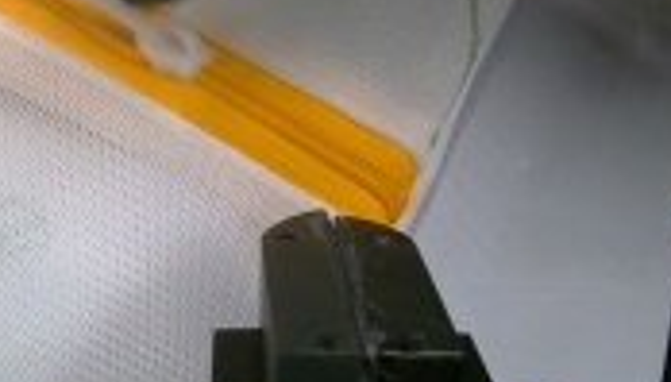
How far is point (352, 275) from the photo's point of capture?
91mm

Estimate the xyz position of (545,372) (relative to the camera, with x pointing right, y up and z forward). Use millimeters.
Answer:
(30, -27, 124)

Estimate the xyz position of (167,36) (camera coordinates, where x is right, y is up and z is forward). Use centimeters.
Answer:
(-2.6, 2.3, 12.8)

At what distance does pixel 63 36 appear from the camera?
0.121m

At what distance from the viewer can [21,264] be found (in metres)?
0.099

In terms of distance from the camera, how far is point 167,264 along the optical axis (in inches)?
4.32

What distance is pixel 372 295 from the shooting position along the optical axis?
0.284ft

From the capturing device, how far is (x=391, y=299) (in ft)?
0.282

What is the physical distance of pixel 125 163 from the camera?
0.378 feet

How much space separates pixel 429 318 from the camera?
8.3 centimetres

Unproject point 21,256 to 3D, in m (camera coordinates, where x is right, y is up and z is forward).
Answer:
(-0.039, -0.008, 0.100)

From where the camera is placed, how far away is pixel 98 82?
12.0cm
